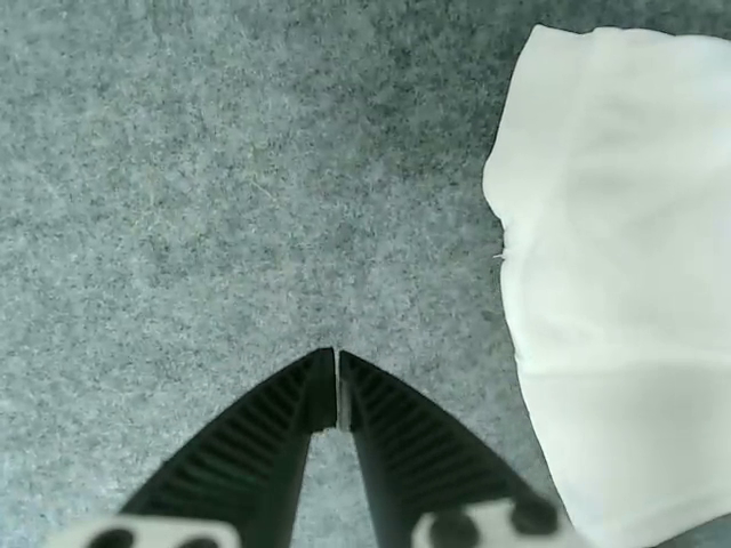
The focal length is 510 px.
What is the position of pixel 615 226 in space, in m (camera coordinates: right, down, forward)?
(0.090, -0.017, 0.185)

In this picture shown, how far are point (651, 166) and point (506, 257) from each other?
57mm

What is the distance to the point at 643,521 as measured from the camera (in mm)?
226

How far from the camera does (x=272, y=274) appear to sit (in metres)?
0.198

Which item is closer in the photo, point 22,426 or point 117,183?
point 117,183

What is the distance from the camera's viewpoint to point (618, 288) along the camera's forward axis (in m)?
0.191

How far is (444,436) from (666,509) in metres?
0.185

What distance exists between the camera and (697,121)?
0.173 m

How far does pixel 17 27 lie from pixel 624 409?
263mm

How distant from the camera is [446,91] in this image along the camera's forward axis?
17.7cm

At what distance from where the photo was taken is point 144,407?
0.219m

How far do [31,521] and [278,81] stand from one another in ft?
0.755

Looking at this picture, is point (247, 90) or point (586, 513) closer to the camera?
point (247, 90)

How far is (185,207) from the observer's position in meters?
0.192

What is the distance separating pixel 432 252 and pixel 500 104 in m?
0.057

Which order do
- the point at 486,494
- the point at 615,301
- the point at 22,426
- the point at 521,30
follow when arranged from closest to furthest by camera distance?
the point at 486,494, the point at 521,30, the point at 615,301, the point at 22,426

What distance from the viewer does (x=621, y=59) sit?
6.67 inches

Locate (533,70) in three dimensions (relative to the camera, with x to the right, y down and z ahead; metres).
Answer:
(0.057, -0.069, 0.174)

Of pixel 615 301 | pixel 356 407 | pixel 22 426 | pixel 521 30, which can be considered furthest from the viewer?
pixel 22 426

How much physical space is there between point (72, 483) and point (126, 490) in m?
0.024

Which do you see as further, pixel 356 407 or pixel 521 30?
pixel 521 30

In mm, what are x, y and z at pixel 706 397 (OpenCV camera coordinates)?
(137, 49, 207)

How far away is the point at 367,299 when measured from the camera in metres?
0.201
